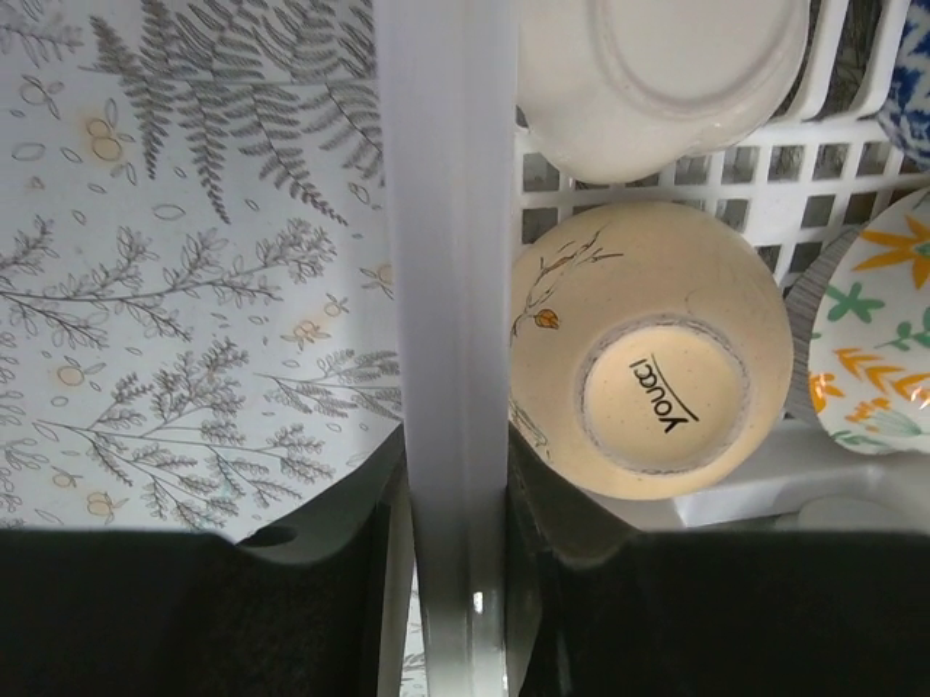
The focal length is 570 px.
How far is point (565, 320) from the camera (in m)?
0.17
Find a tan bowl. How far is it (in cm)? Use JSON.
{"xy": [650, 337], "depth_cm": 15.8}
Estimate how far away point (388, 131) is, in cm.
7.3
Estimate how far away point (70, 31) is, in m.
0.17
